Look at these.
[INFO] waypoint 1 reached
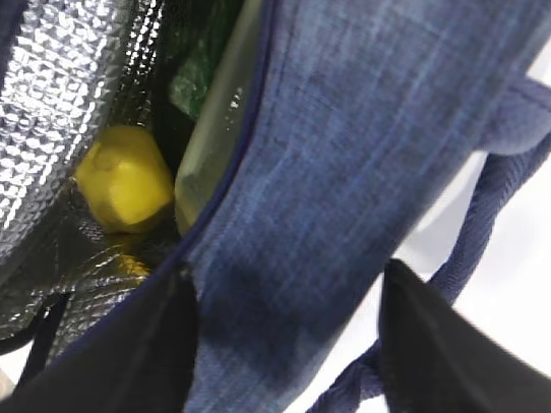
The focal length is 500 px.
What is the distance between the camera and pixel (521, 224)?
21.7 cm
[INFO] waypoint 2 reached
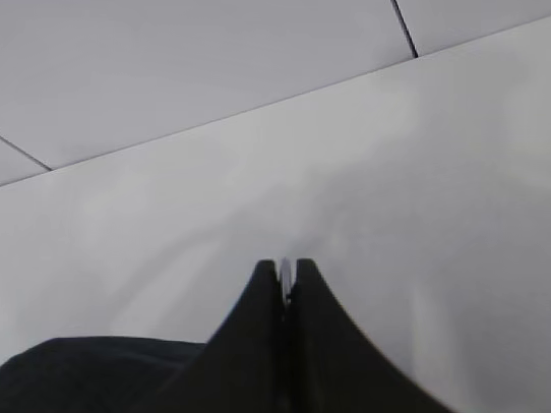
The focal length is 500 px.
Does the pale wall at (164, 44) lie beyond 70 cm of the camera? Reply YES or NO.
NO
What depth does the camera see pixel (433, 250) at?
31.9 cm
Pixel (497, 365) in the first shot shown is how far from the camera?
7.6 cm
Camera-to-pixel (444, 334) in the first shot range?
8.5 cm
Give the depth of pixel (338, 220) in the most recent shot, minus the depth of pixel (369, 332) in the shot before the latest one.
11.4 cm
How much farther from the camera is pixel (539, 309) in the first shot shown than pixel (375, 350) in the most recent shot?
13.2 cm
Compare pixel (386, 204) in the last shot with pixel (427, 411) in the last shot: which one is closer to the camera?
pixel (427, 411) in the last shot
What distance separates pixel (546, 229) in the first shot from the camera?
21.2 cm
